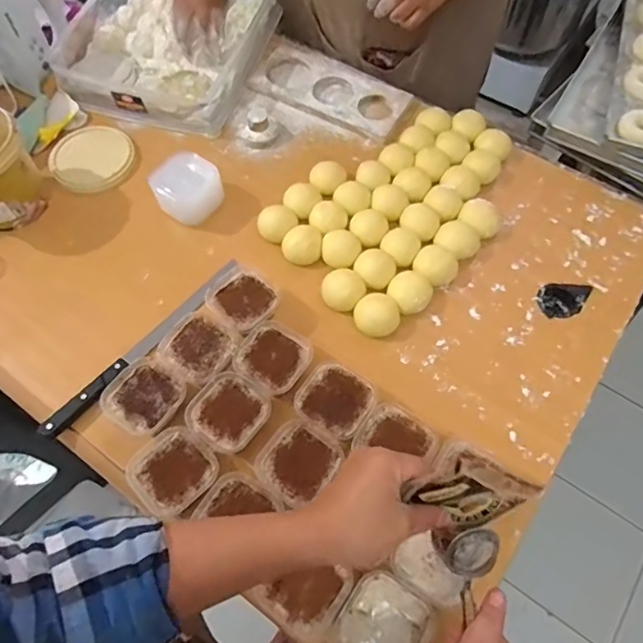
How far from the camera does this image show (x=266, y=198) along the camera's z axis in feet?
2.450

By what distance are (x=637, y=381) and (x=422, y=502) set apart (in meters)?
1.505

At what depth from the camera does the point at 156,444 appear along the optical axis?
1.788 ft

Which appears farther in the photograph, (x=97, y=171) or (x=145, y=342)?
(x=97, y=171)

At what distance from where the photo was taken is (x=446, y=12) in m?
0.842

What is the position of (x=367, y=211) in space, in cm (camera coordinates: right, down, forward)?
(6.4, -15.5, 72.0)

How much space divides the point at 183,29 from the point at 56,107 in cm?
23.9

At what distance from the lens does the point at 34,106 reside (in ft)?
2.705

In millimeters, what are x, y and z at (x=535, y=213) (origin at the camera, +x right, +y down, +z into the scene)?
(310, -156, 741)

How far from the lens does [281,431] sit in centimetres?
54.9

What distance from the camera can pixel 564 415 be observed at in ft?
1.949

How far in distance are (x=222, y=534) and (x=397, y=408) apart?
0.272m

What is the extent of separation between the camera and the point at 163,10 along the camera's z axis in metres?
0.900

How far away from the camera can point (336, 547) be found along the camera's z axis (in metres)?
0.343

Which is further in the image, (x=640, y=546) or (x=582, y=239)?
(x=640, y=546)

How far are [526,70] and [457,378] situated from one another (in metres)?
1.505

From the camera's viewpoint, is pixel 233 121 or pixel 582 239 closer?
pixel 582 239

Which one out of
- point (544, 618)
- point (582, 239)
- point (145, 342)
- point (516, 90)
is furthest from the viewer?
point (516, 90)

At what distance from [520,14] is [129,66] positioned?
4.212 ft

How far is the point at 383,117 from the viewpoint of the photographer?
32.28 inches

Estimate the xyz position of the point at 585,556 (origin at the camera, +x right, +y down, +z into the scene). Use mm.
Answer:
(685, 609, 1326)

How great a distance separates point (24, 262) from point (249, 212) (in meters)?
0.313

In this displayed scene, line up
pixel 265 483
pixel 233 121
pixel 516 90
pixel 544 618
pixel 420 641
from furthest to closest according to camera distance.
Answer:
1. pixel 516 90
2. pixel 544 618
3. pixel 233 121
4. pixel 265 483
5. pixel 420 641
